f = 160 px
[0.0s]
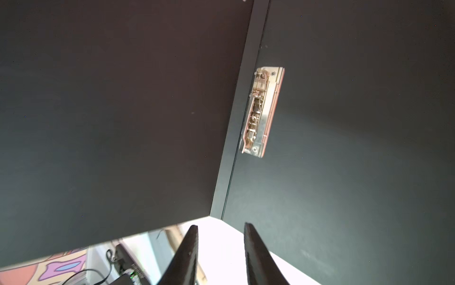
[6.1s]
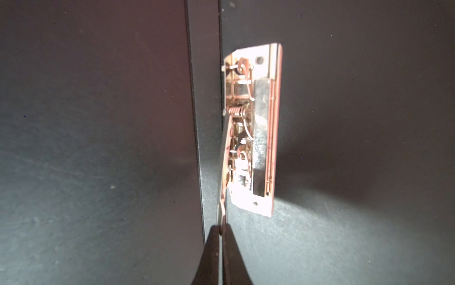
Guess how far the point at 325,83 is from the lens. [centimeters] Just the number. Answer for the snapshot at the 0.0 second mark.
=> 15.8
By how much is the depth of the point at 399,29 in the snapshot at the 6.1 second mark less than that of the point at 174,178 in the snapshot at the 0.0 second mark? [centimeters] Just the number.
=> 12.0
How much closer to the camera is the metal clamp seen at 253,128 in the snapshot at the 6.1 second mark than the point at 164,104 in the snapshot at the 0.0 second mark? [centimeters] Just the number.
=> 5.4
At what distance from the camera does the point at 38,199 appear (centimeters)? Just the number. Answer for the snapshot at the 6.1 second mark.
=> 7.6
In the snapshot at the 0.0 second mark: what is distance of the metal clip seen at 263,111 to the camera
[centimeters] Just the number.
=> 19.4
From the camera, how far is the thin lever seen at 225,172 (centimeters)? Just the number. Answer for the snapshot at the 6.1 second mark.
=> 10.9
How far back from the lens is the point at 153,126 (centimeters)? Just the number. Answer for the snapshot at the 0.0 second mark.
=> 15.1
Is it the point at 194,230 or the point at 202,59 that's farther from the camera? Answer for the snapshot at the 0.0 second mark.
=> point at 202,59
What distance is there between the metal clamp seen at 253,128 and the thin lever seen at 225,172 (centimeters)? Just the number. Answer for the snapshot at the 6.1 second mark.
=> 3.4
